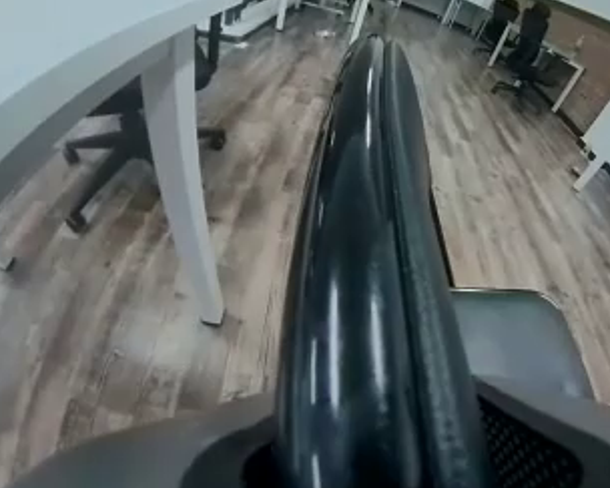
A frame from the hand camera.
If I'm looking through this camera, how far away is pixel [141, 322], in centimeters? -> 86.2 centimeters.
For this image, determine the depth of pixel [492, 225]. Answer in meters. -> 1.262 meters.
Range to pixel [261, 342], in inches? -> 33.7 inches.
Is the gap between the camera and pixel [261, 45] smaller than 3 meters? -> Yes.
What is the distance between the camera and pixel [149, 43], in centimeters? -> 20.7 centimeters.
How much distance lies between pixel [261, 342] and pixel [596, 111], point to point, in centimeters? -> 398.1 centimeters.
